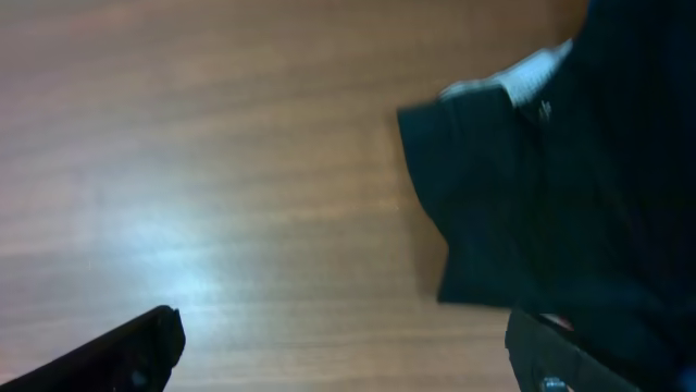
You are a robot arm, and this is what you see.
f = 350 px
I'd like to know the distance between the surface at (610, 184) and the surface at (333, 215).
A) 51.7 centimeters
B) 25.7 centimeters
B)
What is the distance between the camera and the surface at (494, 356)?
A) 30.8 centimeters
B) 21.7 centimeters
A)
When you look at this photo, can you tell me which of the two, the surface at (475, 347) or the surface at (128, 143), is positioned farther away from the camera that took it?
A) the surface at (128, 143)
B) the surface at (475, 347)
A)
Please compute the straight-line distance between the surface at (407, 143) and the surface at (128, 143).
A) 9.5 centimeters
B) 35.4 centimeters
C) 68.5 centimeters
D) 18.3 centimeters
B)
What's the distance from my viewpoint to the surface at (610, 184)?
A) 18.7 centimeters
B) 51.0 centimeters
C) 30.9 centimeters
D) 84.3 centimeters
C)
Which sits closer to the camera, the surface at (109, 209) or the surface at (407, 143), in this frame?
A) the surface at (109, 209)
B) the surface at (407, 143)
B)
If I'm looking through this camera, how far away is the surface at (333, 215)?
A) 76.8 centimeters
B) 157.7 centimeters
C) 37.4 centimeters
C)
